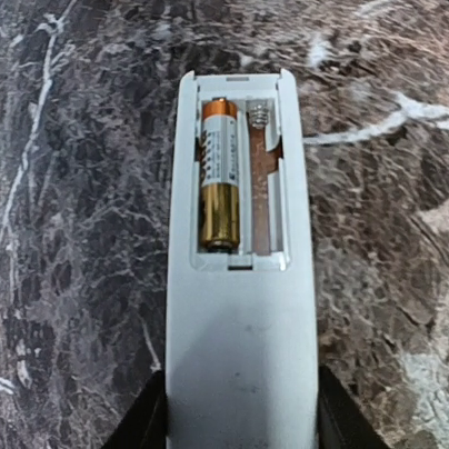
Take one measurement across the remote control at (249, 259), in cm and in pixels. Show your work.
True size ≈ 3.5 cm
Edge pixels: (168, 259), (311, 259)
Size in the image = 311 − 168 = 143 px
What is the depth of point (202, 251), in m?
0.094
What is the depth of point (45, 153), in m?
0.195
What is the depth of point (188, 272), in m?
0.090
